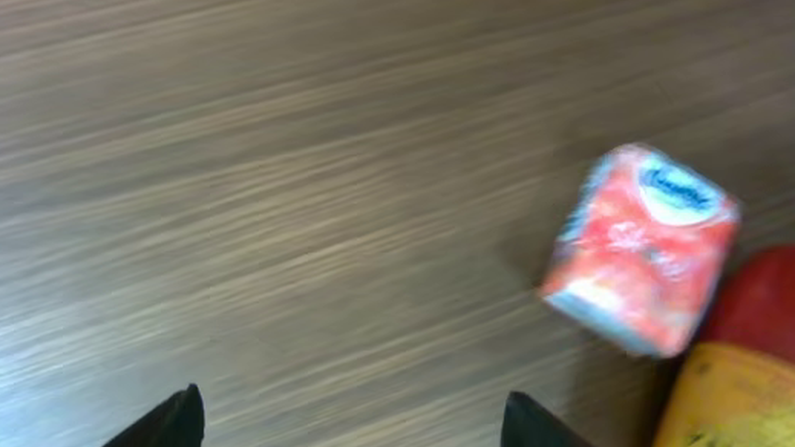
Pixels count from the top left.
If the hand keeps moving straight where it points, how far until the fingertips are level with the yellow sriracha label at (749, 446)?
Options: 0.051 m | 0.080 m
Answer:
0.051 m
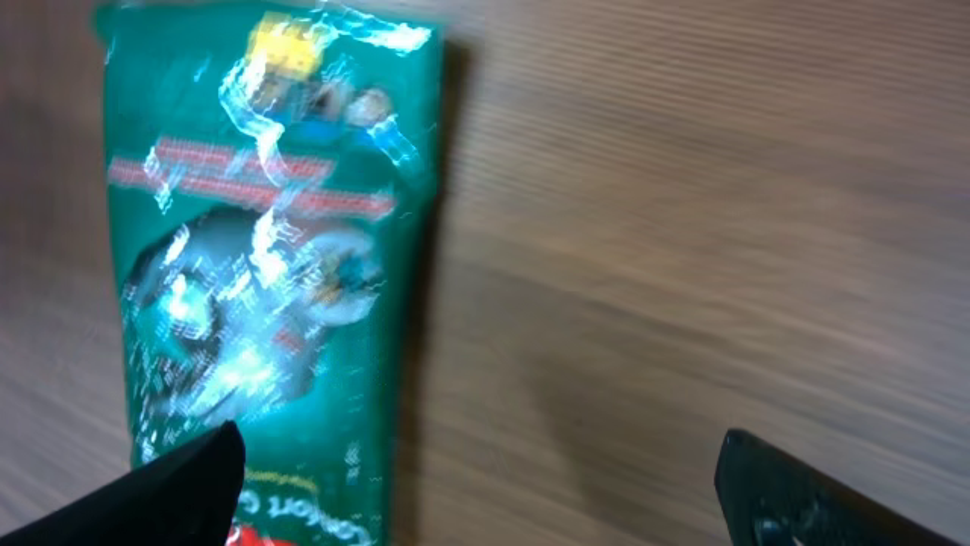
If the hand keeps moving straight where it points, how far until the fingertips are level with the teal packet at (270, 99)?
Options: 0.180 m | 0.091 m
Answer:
0.091 m
